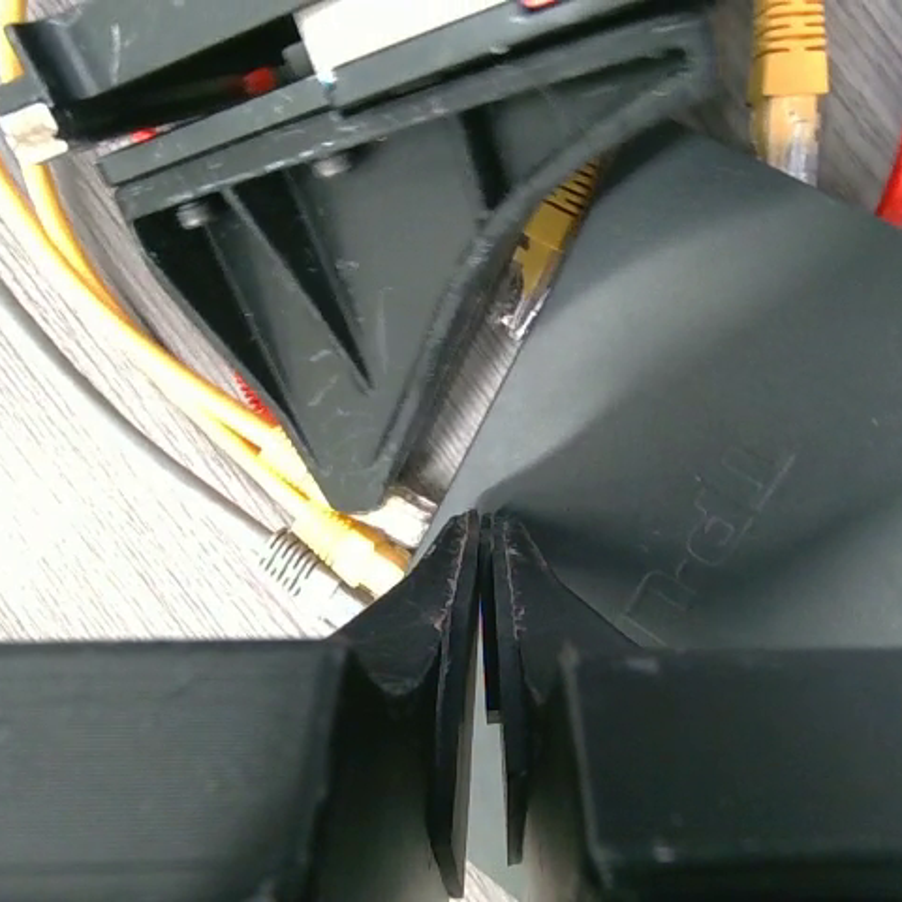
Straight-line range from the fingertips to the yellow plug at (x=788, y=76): 10.6 centimeters.
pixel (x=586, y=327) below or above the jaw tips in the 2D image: Above.
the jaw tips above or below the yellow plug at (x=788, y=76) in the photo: Below.
